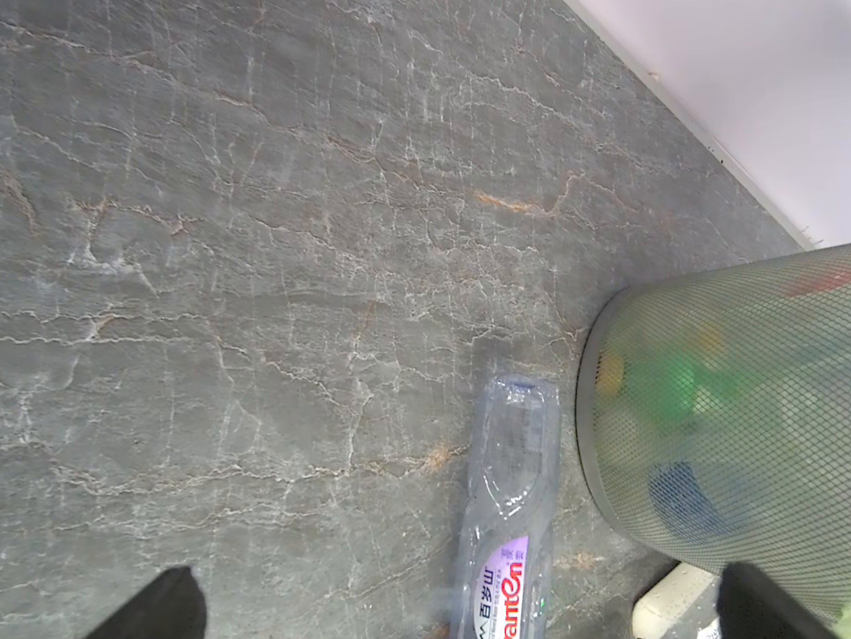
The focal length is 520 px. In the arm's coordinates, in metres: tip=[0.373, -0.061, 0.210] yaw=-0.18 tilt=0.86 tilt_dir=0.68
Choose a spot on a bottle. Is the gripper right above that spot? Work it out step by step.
Bottle: at (504, 562)
Going straight down, the gripper lands at: (195, 469)
Offset right in the image ≈ 0.155 m
Offset up in the image ≈ -0.056 m
Image right, in the arm's axes = (cos(yaw), sin(yaw)) = (cos(-0.18), sin(-0.18)) = (0.984, -0.179)
Image up, in the arm's axes = (-sin(yaw), cos(yaw)) = (0.179, 0.984)
Move = offset right · image right + offset up · image up = 0.155 · (0.984, -0.179) + (-0.056) · (0.179, 0.984) = (0.142, -0.083) m
New position = tip + move = (0.373, -0.061) + (0.142, -0.083) = (0.515, -0.144) m
Distance to move = √(0.142² + (-0.083)²) = 0.164 m
Lined up (within 0.02 m)? 0.164 ≥ 0.02, so no
